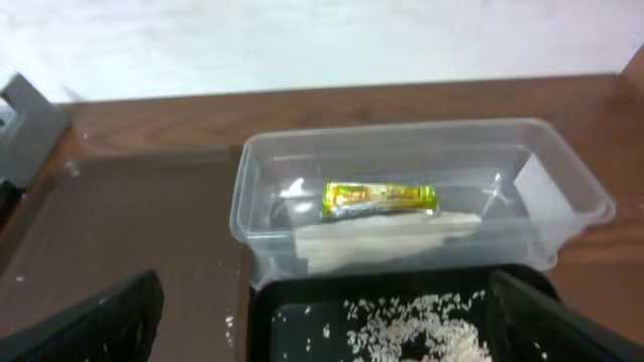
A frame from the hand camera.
gripper lateral delta to the yellow-green wrapper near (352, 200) = right 0.04m
